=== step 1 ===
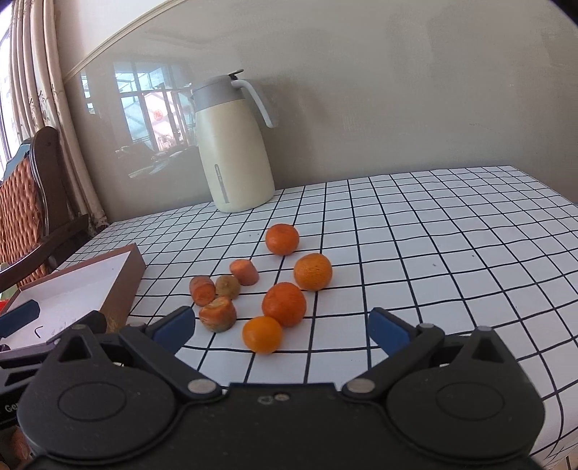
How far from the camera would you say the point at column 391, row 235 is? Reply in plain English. About 33.1 cm from the camera.
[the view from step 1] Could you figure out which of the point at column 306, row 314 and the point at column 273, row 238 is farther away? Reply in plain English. The point at column 273, row 238 sits farther back.
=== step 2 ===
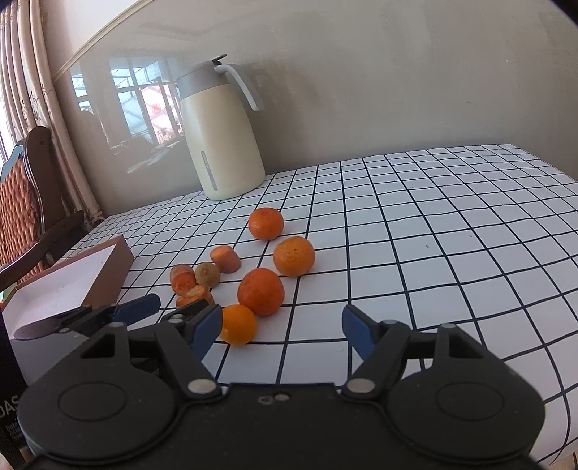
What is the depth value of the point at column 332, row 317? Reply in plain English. Around 20.1 cm.
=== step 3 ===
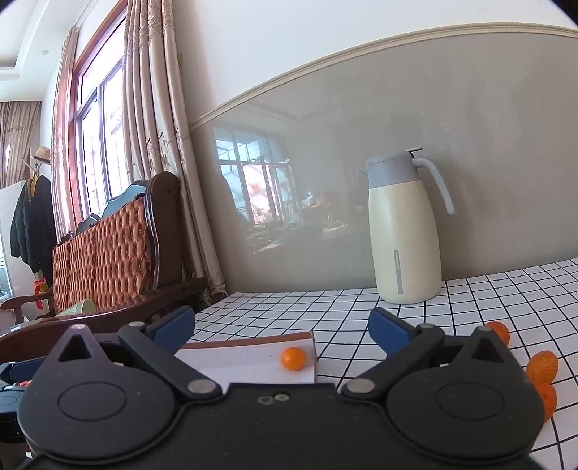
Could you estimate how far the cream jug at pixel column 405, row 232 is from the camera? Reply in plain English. Close to 42.7 cm.
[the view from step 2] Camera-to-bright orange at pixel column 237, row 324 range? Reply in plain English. Depth: 18.7 cm.
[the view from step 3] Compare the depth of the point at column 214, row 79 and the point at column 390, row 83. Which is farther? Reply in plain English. The point at column 214, row 79.
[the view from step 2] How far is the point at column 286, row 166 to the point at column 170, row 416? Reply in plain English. Best guess: 58.9 cm.
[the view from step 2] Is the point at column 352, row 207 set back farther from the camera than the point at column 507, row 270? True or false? True.
